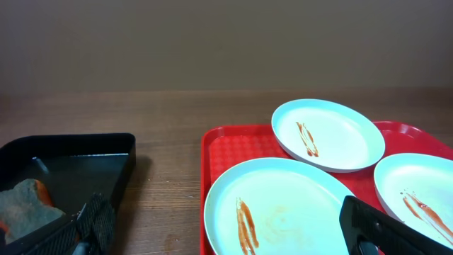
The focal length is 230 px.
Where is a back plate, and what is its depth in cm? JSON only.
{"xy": [329, 134], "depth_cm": 40.9}
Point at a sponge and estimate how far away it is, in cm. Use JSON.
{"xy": [25, 205], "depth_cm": 24.9}
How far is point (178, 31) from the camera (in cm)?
52.0
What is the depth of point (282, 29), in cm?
53.8
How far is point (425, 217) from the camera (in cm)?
27.7
